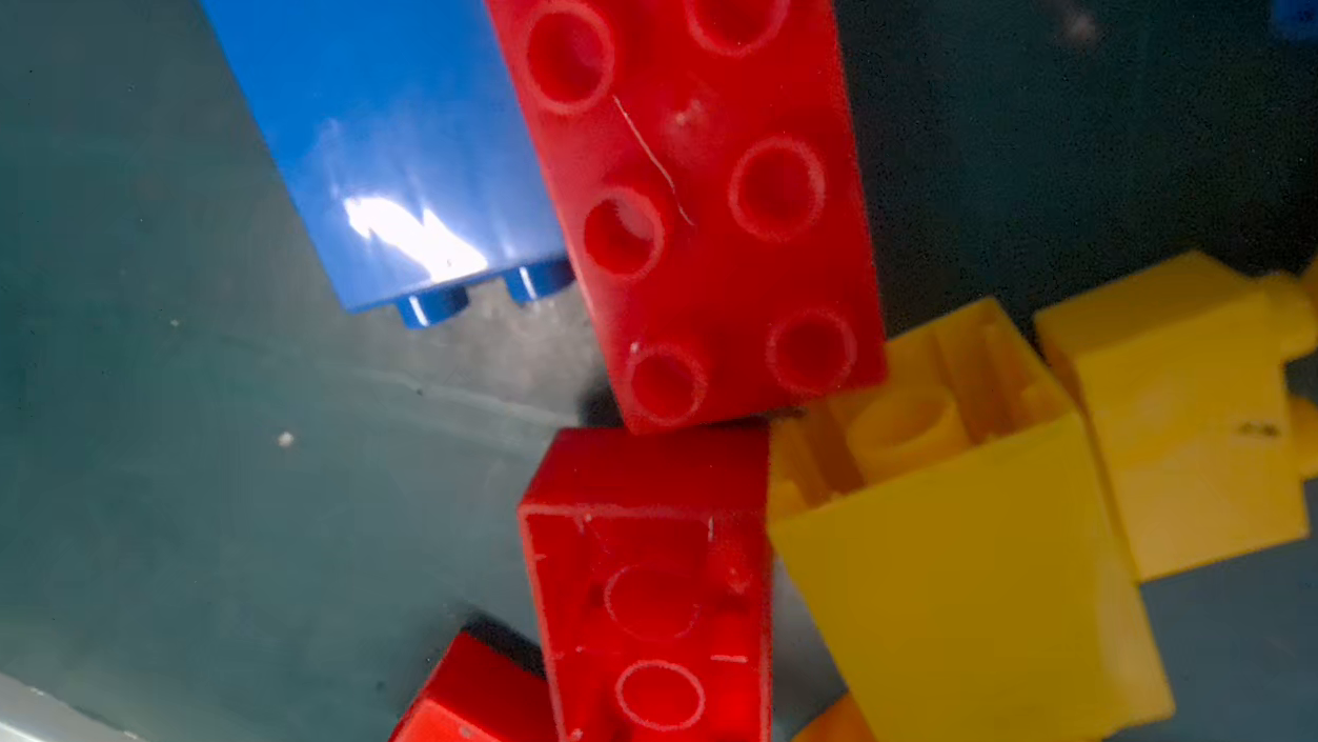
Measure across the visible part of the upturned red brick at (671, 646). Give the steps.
Physical size ≈ 3.2 cm
Edges: (544, 650), (771, 644)
Size in pixels = √((771 - 544)² + (650 - 644)²) = 227 px
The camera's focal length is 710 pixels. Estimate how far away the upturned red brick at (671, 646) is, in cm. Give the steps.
Depth = focal length · physical size / size in pixels = 710 · 3.2 / 227 = 10.0 cm
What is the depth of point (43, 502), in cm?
13.5
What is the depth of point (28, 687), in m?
0.16
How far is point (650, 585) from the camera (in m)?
0.10
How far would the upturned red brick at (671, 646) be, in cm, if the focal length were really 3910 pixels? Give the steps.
Depth = focal length · physical size / size in pixels = 3910 · 3.2 / 227 = 55.1 cm
